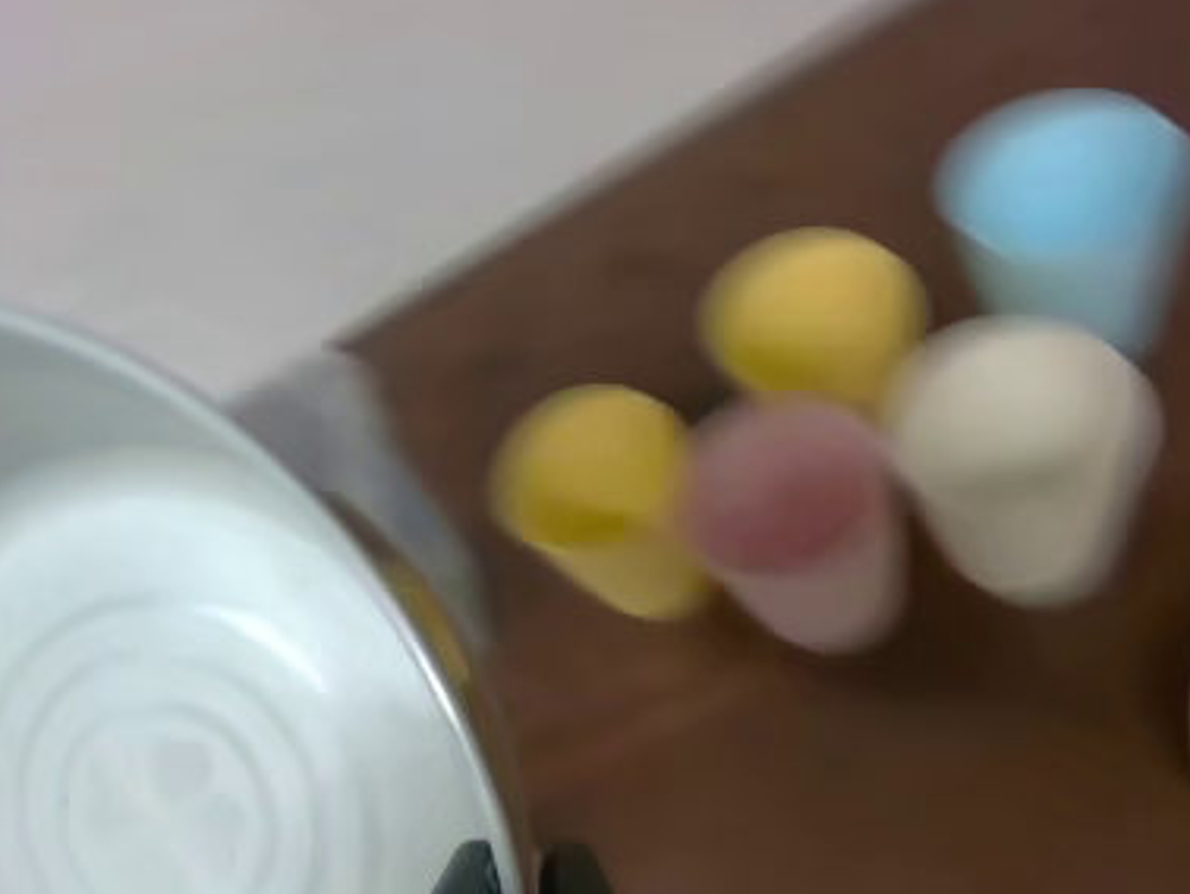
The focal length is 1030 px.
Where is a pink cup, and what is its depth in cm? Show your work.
Location: (791, 520)
Endpoints: (684, 525), (898, 525)
Span in the image = 898 - 684 = 214 px
Real span ~ 7.2 cm
Depth = focal length * real span / span in the image = 1030 * 7.2 / 214 = 34.7 cm
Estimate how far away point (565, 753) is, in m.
0.433
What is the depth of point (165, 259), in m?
0.546
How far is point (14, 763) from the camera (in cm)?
14.2
